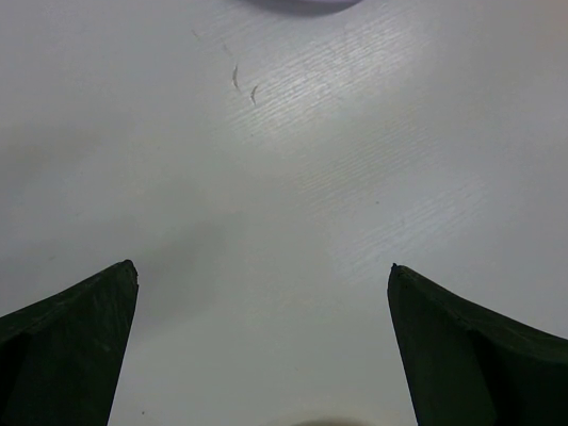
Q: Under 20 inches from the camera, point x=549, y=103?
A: Yes.
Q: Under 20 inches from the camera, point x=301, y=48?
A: Yes.
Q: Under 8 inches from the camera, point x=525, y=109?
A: No.
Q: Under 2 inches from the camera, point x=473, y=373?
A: No.
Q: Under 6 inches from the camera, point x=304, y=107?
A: No.
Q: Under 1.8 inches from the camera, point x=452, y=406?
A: No.
